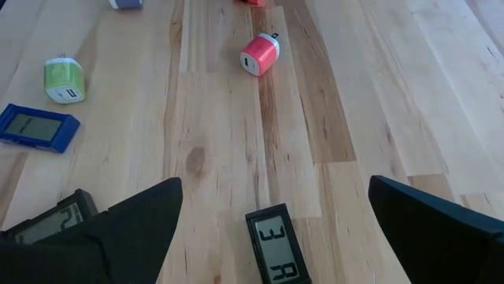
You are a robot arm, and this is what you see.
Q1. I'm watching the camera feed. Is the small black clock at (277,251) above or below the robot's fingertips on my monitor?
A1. below

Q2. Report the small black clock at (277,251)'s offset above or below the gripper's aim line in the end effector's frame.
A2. down by 9 cm

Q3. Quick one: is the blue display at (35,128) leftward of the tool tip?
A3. yes

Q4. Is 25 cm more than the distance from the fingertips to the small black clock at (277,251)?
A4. yes

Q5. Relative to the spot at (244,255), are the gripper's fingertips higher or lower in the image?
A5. higher

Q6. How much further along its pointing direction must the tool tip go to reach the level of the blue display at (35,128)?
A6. 13 cm

